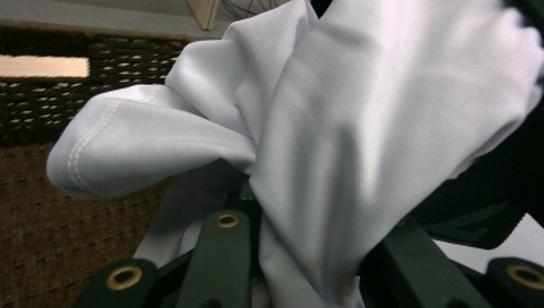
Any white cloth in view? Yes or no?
yes
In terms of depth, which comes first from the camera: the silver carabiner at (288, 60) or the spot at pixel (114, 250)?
I don't see a silver carabiner.
